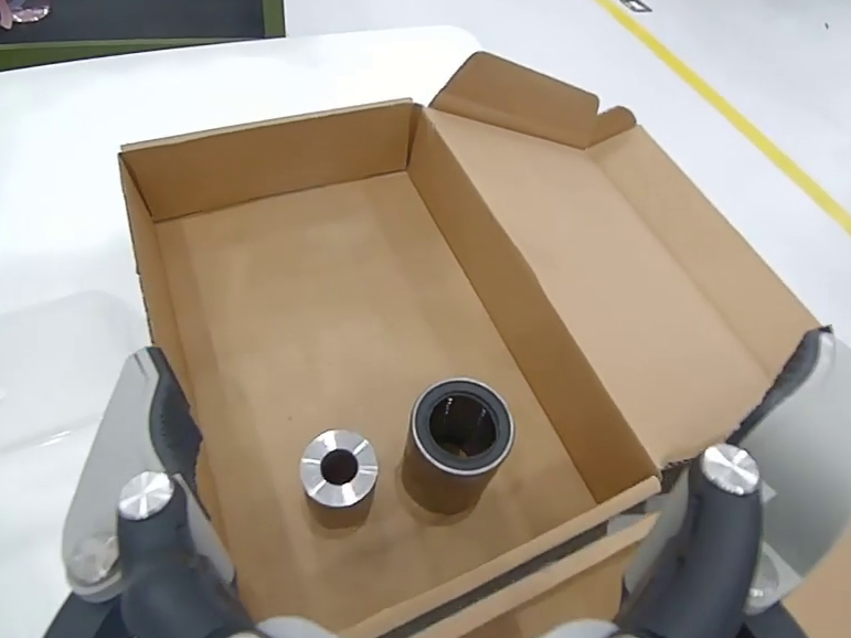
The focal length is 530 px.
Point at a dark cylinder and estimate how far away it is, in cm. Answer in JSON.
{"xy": [461, 425], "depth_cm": 28.2}
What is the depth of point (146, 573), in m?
0.073
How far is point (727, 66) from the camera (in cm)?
183.4
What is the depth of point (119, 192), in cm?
39.8
